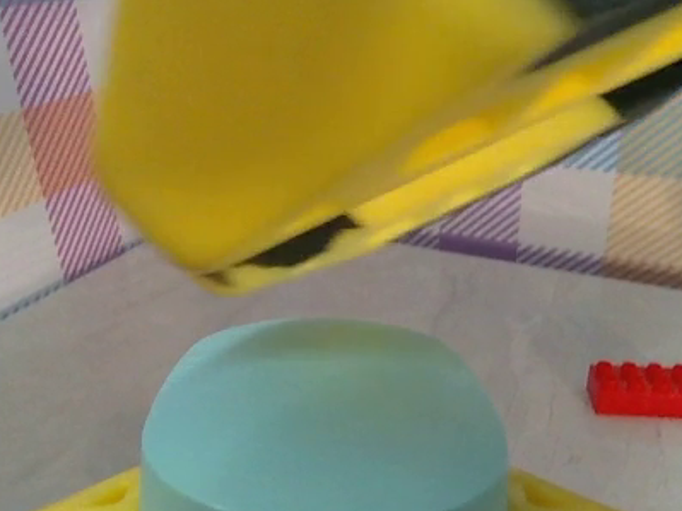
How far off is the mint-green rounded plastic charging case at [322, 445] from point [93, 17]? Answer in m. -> 0.70 m
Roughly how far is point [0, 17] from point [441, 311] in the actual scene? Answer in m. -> 0.46 m
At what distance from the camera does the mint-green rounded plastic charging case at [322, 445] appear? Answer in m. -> 0.07 m
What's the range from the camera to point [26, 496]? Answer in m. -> 0.39 m
